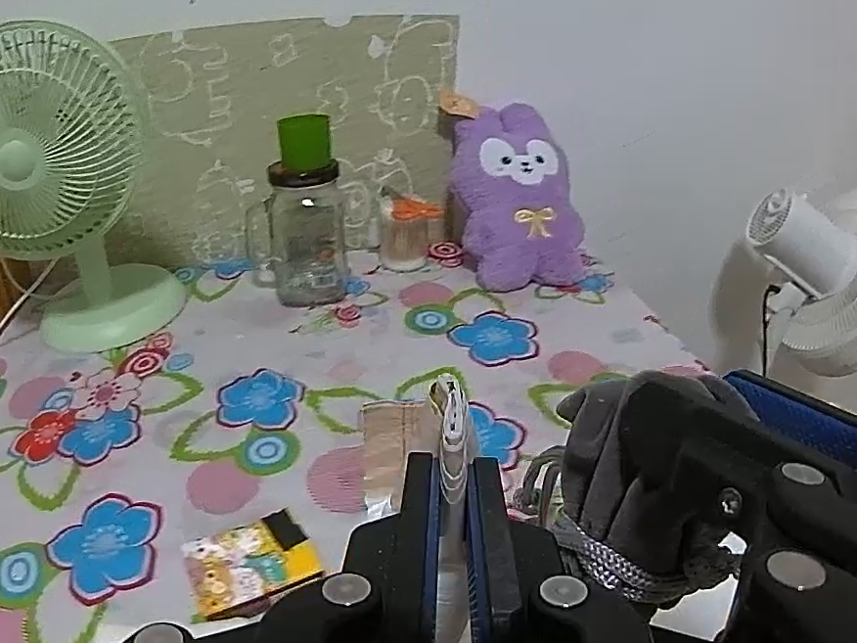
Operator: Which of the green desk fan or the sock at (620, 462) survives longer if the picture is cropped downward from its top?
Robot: the sock
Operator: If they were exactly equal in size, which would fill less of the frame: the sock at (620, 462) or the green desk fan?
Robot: the green desk fan
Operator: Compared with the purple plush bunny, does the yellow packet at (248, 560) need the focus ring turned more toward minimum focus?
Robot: yes
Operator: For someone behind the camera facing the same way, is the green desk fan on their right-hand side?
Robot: no
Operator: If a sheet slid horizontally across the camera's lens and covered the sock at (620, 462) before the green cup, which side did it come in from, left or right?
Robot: right
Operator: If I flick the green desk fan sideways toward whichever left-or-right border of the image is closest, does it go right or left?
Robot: left
